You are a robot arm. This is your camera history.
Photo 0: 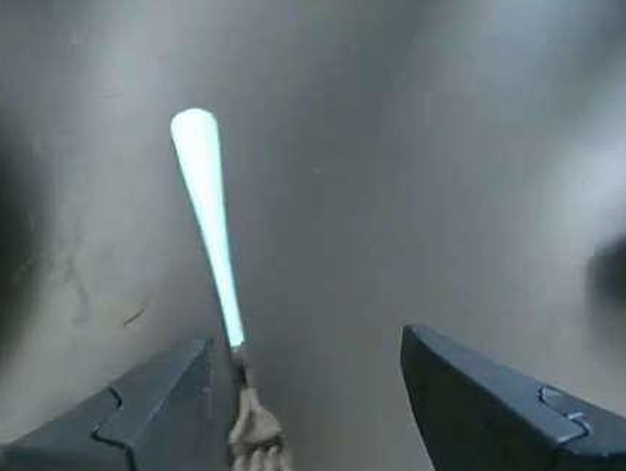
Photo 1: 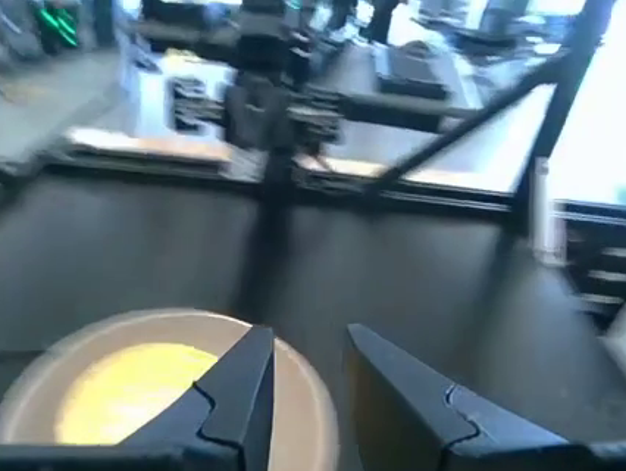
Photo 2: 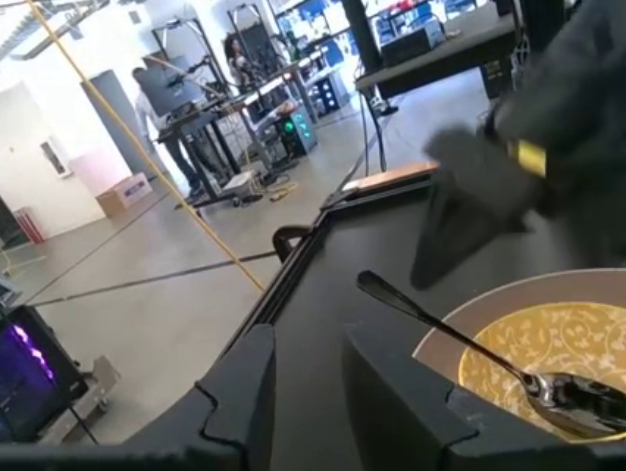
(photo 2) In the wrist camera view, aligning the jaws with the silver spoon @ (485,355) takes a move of 136 millimetres to the right and 110 millimetres down.
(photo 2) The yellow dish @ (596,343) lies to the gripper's right.
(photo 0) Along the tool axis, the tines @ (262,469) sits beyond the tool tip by 46 millimetres.
